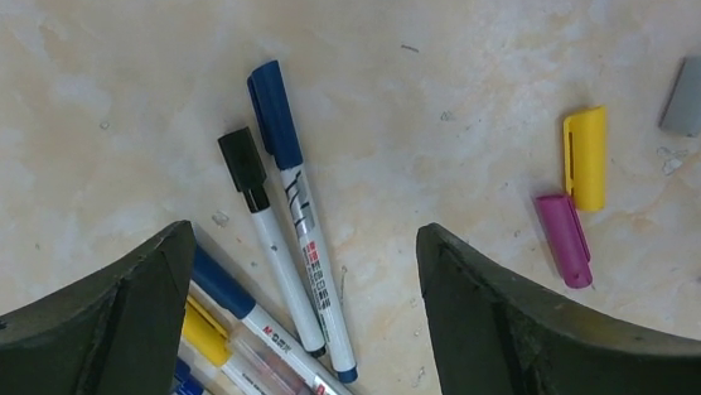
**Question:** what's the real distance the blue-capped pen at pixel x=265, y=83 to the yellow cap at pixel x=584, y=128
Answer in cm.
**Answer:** Going straight from the blue-capped pen at pixel x=265, y=83 to the yellow cap at pixel x=584, y=128 covers 12.5 centimeters.

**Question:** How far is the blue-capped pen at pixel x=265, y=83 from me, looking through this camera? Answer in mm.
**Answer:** The camera sees the blue-capped pen at pixel x=265, y=83 at a depth of 189 millimeters.

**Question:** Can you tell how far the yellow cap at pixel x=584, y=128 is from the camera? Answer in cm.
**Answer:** The camera sees the yellow cap at pixel x=584, y=128 at a depth of 19.0 centimeters.

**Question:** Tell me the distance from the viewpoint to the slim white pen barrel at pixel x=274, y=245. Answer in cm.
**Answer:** The z-distance from the camera to the slim white pen barrel at pixel x=274, y=245 is 20.5 centimeters.

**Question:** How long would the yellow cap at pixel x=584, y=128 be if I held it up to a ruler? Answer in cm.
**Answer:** Judging from the image, the yellow cap at pixel x=584, y=128 is about 4.0 centimeters long.

